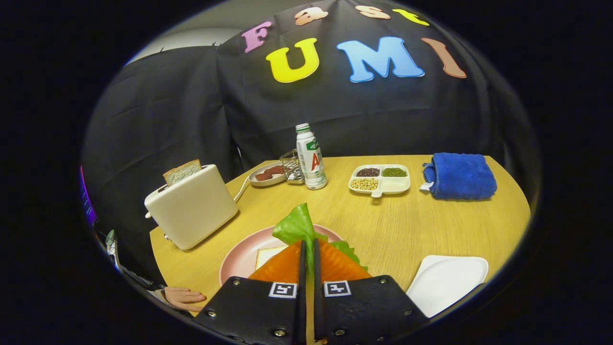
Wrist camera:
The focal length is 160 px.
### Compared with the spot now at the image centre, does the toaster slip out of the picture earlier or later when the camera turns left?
Later.

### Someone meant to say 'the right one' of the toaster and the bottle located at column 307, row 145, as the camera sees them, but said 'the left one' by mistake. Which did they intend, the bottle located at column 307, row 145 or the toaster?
The bottle.

